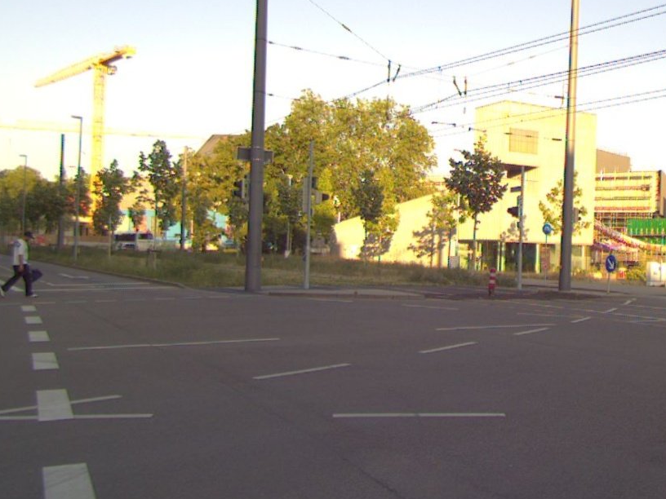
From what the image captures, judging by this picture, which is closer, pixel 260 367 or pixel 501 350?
pixel 260 367

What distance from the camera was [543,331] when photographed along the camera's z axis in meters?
13.1

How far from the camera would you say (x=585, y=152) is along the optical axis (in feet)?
218

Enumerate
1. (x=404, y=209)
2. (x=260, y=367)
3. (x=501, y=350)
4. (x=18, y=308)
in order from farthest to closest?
1. (x=404, y=209)
2. (x=18, y=308)
3. (x=501, y=350)
4. (x=260, y=367)

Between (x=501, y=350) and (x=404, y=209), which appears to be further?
(x=404, y=209)

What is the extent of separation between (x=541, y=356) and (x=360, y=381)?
3.07 meters

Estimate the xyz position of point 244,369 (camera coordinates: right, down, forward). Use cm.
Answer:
(-94, 128, 917)

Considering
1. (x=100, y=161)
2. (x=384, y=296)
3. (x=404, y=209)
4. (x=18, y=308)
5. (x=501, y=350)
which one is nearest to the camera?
(x=501, y=350)

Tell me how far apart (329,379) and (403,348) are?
8.26ft

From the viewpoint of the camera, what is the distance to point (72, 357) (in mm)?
10163

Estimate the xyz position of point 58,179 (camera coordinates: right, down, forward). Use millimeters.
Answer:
(-20871, -5202, 66388)

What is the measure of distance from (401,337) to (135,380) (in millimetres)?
4825

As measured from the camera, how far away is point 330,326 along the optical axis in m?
13.7

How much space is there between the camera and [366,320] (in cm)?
1484

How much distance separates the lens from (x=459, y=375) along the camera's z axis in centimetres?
873

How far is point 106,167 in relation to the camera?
158 feet

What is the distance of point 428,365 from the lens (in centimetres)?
959

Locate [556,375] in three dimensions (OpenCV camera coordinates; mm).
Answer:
(2489, 1357, 8720)

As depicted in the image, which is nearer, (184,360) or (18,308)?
(184,360)

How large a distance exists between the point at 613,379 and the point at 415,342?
3.63 m

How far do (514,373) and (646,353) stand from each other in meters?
2.69

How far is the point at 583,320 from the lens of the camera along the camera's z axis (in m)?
15.3

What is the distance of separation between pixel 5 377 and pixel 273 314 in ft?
24.2
